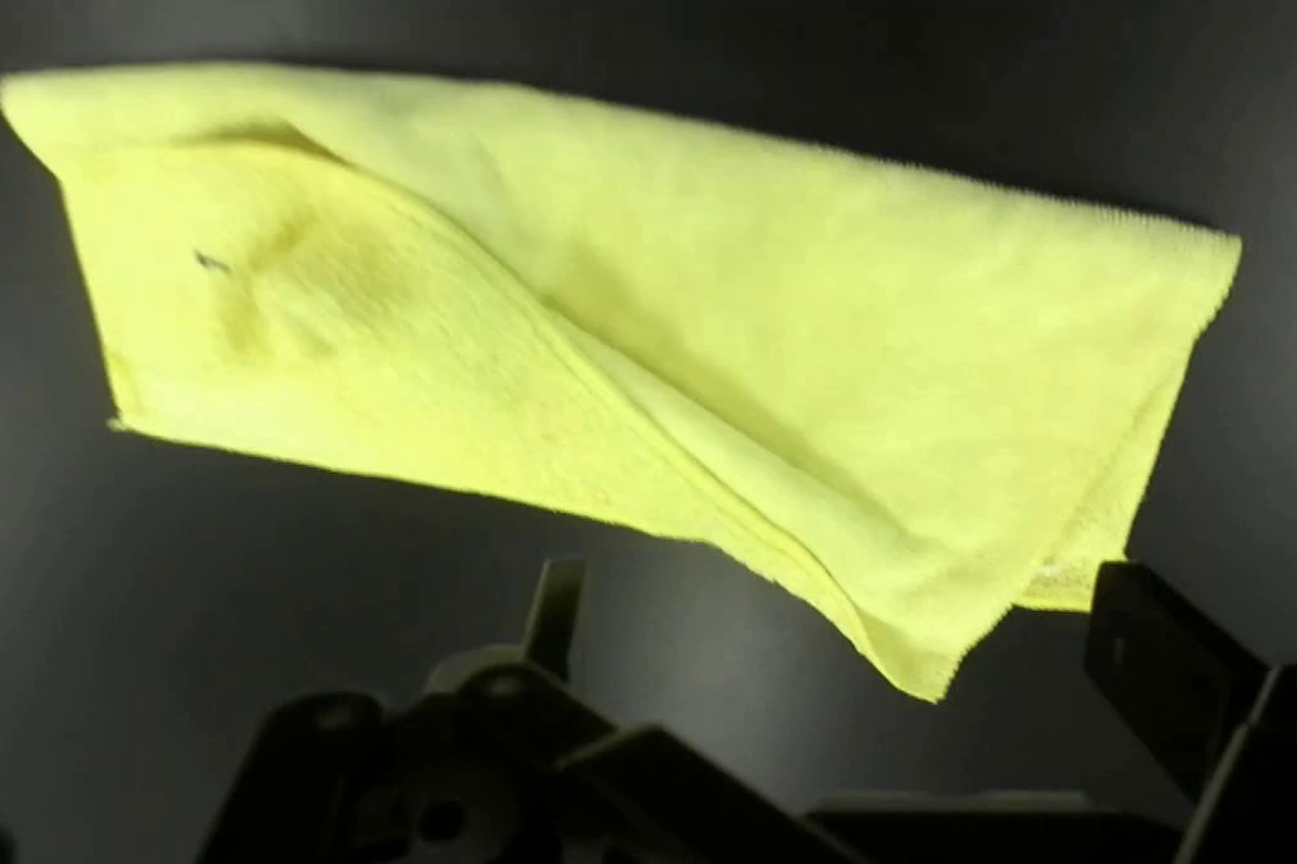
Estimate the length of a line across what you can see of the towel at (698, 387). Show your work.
True span ~ 36.3 cm
Endpoints: (78, 258), (1148, 481)
Apparent span = sqrt((1148 - 78)**2 + (481 - 258)**2) = 1093 px
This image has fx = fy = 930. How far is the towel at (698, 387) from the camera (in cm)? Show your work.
Distance from the camera = focal length * true span / apparent span = 930 * 36.3 / 1093 = 30.9 cm
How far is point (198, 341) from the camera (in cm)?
33.2
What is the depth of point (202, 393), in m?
0.34
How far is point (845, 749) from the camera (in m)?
0.36
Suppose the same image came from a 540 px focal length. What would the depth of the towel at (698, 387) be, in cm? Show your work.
Distance from the camera = focal length * true span / apparent span = 540 * 36.3 / 1093 = 17.9 cm
